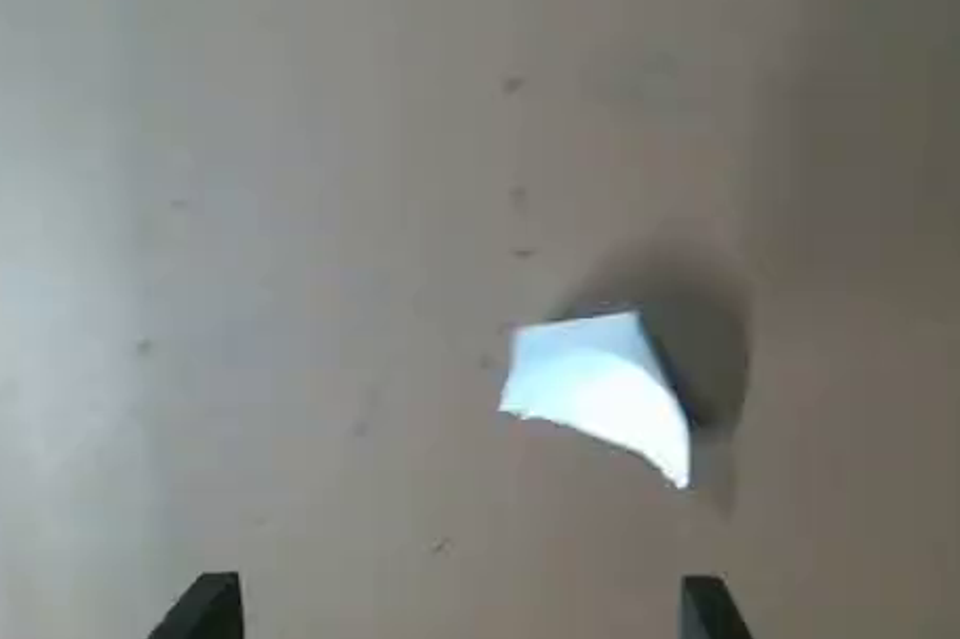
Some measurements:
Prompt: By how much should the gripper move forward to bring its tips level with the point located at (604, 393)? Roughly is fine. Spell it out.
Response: Twelve centimetres.

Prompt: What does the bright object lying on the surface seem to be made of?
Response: It seems to be made of paper.

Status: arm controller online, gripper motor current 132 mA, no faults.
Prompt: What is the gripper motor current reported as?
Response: 132 mA

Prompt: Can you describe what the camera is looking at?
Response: A small, curved piece with a torn-looking lower edge sits on a plain, dull surface and casts a dark shadow. The surface has a few small dark marks and is brighter on the left side. Two dark gripper tips show at the bottom edge of the picture.

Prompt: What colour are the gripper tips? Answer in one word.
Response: Black

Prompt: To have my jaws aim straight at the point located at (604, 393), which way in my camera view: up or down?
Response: Up.

